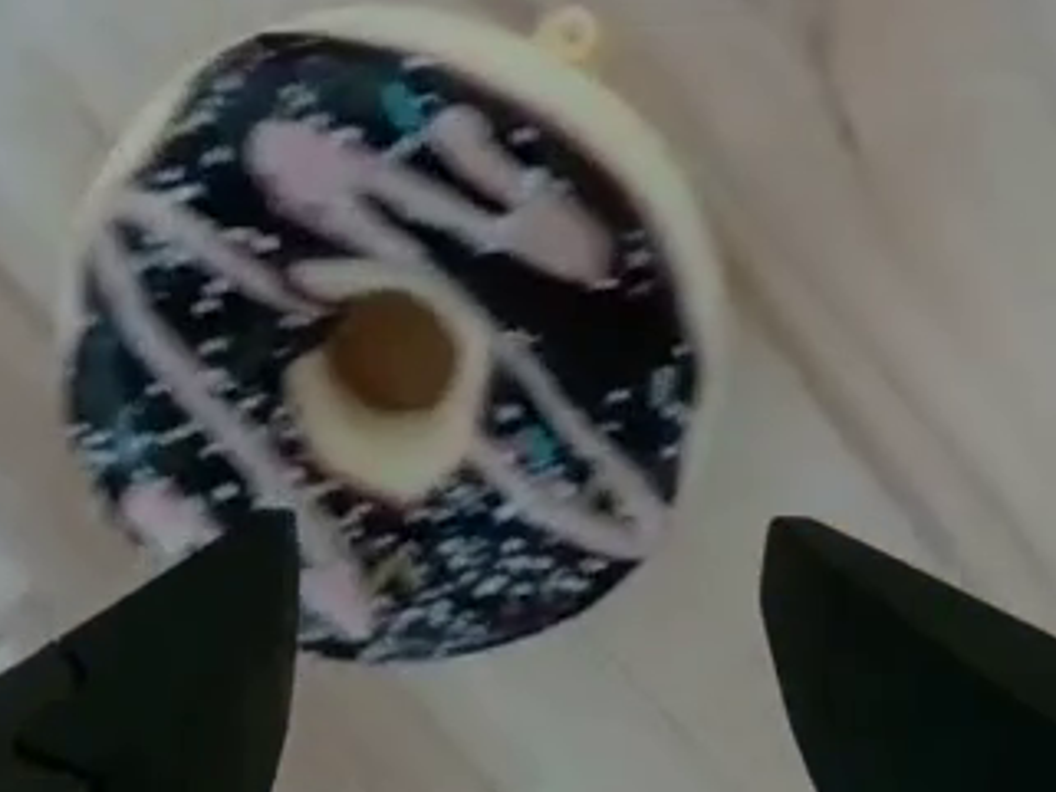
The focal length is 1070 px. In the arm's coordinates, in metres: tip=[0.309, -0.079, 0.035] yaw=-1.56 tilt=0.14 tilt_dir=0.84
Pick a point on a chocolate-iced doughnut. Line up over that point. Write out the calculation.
Chocolate-iced doughnut: at (376, 379)
Going straight down, the gripper lands at: (539, 494)
Error right in the image ~ -0.020 m
Error up in the image ~ 0.013 m
Image right, in the arm's axes = (cos(yaw), sin(yaw)) = (cos(-1.56), sin(-1.56)) = (0.011, -1.000)
Image up, in the arm's axes = (-sin(yaw), cos(yaw)) = (1.000, 0.011)
Move = error right * image right + error up * image up = -0.020 * (0.011, -1.000) + 0.013 * (1.000, 0.011) = (0.013, 0.020) m
Goal = tip + move = (0.309, -0.079) + (0.013, 0.020) = (0.322, -0.059) m
Distance to move = sqrt(0.013**2 + 0.020**2) = 0.024 m
Lined up before moving (within 0.02 m)? 0.024 >= 0.02, so no
